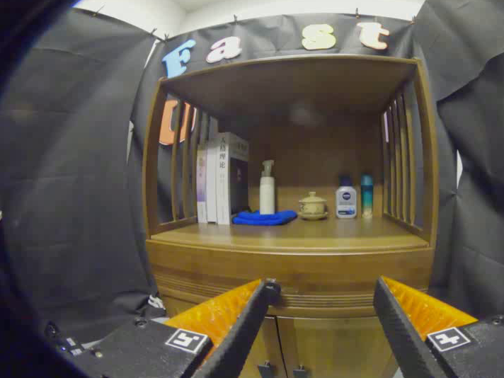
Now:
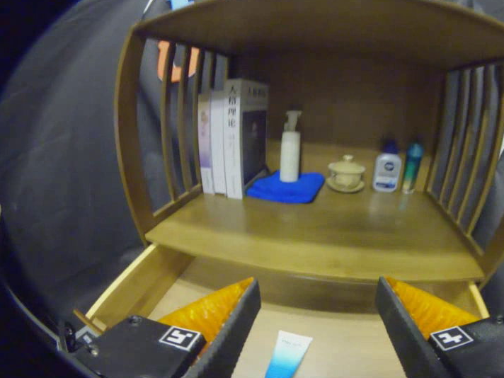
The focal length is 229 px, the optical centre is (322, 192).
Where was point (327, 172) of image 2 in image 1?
[297, 207]
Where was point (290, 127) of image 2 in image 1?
[266, 173]
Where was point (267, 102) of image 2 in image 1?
[248, 155]
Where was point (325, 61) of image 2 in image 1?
[289, 120]
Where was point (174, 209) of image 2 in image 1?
[175, 226]
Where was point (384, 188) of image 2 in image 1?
[345, 215]
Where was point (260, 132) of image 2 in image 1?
[243, 177]
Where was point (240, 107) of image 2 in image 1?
[228, 153]
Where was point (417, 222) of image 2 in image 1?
[371, 229]
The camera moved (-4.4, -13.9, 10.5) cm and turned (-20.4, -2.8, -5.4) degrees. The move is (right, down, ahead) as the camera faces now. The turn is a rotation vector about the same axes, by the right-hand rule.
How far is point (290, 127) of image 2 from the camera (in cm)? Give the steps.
In image 1: (266, 173)
Lens distortion: too large to triangulate
Depth ≈ 50.5 cm
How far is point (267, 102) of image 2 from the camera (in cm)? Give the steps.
In image 1: (248, 155)
Lens distortion: too large to triangulate
Depth ≈ 50.5 cm
